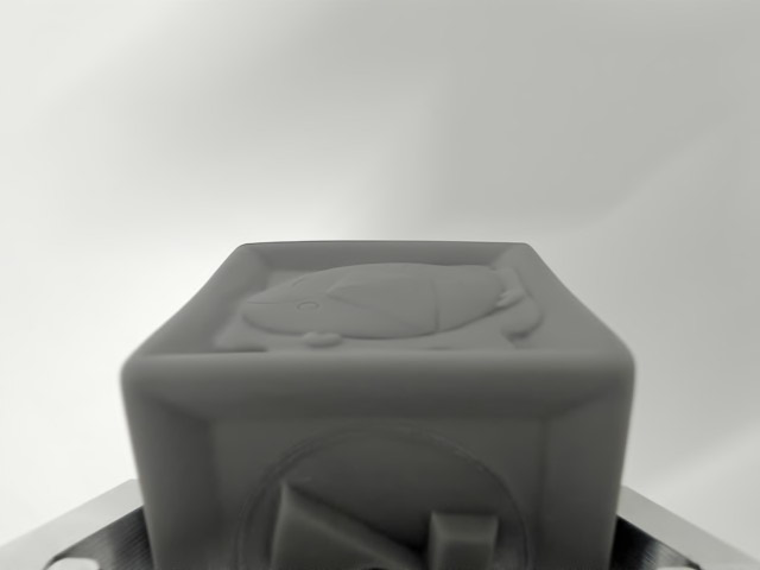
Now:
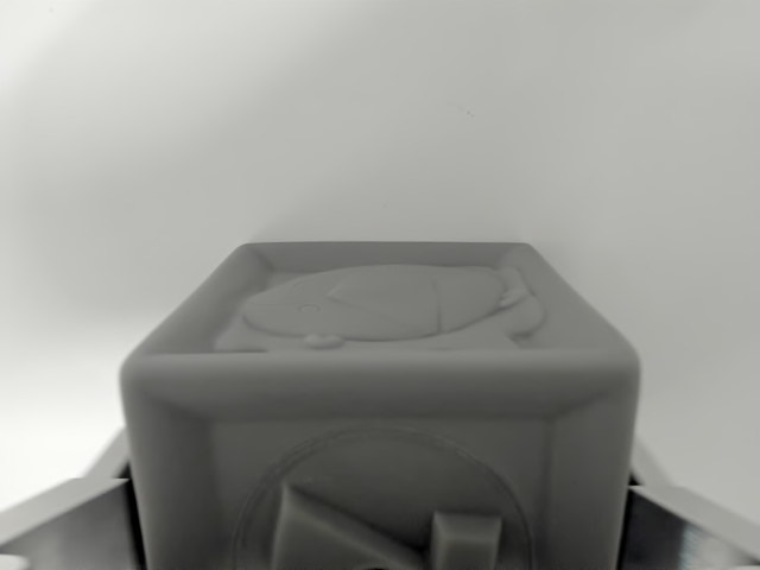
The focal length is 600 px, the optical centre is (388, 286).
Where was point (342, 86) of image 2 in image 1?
[366, 97]
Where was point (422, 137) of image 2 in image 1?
[411, 126]
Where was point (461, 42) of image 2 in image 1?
[432, 73]
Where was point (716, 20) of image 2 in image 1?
[574, 62]
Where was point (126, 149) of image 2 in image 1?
[242, 132]
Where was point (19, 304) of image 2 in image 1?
[173, 224]
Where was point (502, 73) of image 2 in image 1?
[456, 90]
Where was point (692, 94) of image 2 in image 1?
[562, 103]
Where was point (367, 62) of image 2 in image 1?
[380, 84]
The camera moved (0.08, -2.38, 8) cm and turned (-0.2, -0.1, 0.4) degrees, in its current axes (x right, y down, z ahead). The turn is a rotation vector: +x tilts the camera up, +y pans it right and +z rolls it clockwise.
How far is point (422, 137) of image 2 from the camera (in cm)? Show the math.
Same point in image 1: (411, 126)
Lens distortion: small
Without the rotation = (411, 126) rotated by (0.2, 0.1, -0.4) degrees = (411, 124)
Parallax in y = 124 - 137 = -13 px
Pixels from centre = 124 - 286 = -162 px
Depth = (focal length * move down - pixels from centre * move ahead) / parallax = (600 * (-2.38) - (-162) * 8) / (-13) = (-1428 - (-1296)) / (-13) = -132 / (-13) = 10.2 cm
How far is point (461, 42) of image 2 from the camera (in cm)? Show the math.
Same point in image 1: (432, 73)
Lens distortion: small
Without the rotation = (432, 73) rotated by (0.2, 0.1, -0.4) degrees = (432, 70)
Parallax in x = 432 - 461 = -29 px
Pixels from centre = 432 - 388 = 44 px
Depth = (focal length * move right - pixels from centre * move ahead) / parallax = (600 * 0.08 - 44 * 8) / (-29) = (48 - 352) / (-29) = -304 / (-29) = 10.5 cm
